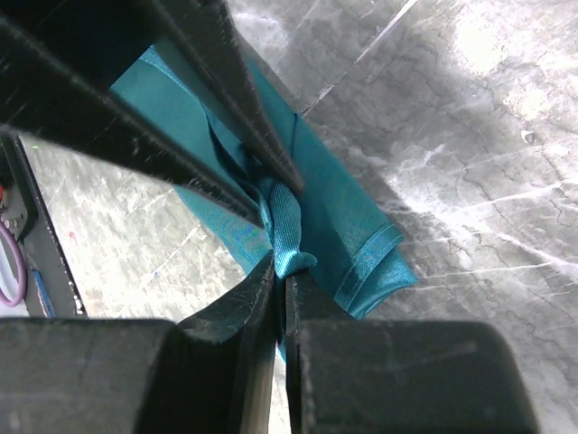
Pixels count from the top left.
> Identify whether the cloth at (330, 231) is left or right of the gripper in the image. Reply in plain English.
From the hand's current position, the cloth at (330, 231) is to the right.
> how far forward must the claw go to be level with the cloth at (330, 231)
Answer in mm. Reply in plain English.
For the fingertips to be even with the cloth at (330, 231), the arm must advance 6 mm.
